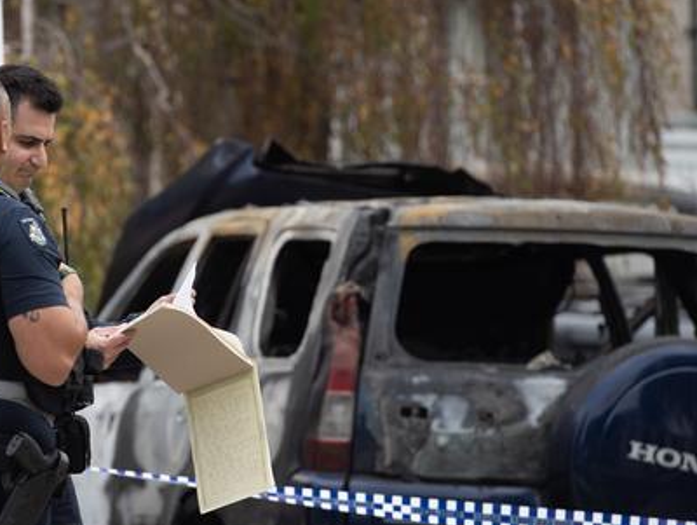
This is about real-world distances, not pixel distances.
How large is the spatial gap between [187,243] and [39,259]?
8.49m

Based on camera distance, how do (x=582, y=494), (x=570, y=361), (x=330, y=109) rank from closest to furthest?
(x=582, y=494)
(x=570, y=361)
(x=330, y=109)

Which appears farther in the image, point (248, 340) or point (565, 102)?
point (565, 102)

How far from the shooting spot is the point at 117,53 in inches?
1174

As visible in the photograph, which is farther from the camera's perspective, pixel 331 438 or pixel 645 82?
pixel 645 82

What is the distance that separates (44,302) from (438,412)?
5368 millimetres

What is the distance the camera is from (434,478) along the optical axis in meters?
16.3

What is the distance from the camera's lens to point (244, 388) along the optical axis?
11918 millimetres

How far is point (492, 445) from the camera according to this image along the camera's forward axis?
16361 millimetres

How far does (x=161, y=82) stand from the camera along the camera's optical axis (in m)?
29.4

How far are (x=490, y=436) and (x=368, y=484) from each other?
1.46 ft

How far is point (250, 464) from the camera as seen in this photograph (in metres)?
11.9

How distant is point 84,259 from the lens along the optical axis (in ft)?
89.6

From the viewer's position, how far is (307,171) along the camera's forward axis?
2360 centimetres

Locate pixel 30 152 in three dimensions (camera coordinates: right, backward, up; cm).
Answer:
(-73, -1245, 25)

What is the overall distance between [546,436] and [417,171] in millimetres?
7413

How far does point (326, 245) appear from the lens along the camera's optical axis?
18.8 meters

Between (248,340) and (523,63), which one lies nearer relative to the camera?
(248,340)

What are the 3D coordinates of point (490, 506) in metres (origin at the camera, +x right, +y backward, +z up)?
(0.43, -16.23, -0.73)

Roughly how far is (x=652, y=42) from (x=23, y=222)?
20.0 meters

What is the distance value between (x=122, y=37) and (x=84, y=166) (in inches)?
121

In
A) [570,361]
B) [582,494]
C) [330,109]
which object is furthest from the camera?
[330,109]

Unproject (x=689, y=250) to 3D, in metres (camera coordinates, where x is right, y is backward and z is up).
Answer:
(1.08, -17.19, 0.04)
